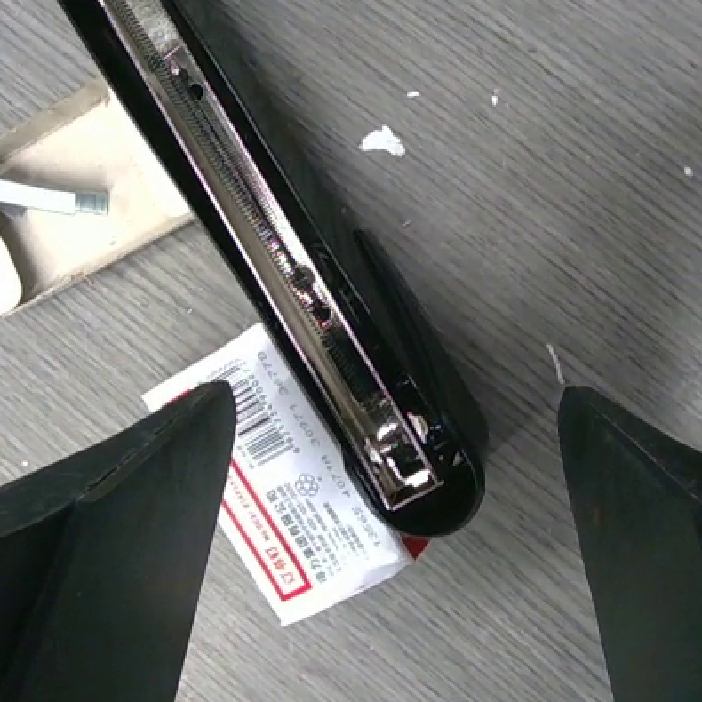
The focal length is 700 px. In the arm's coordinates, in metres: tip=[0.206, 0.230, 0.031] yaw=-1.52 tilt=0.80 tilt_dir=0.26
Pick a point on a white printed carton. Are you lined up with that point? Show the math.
White printed carton: pixel (313, 548)
Where the gripper would land if lowered vertically: (394, 400)
Error right in the image ≈ -0.023 m
Error up in the image ≈ -0.040 m
Image right, in the arm's axes = (cos(yaw), sin(yaw)) = (cos(-1.52), sin(-1.52)) = (0.051, -0.999)
Image up, in the arm's axes = (-sin(yaw), cos(yaw)) = (0.999, 0.051)
Move = error right * image right + error up * image up = -0.023 * (0.051, -0.999) + (-0.040) * (0.999, 0.051) = (-0.041, 0.021) m
Target = tip + move = (0.206, 0.230) + (-0.041, 0.021) = (0.165, 0.251) m
Distance to move = sqrt((-0.041)^2 + 0.021^2) = 0.046 m
Lined up (within 0.02 m)? 0.046 >= 0.02, so no
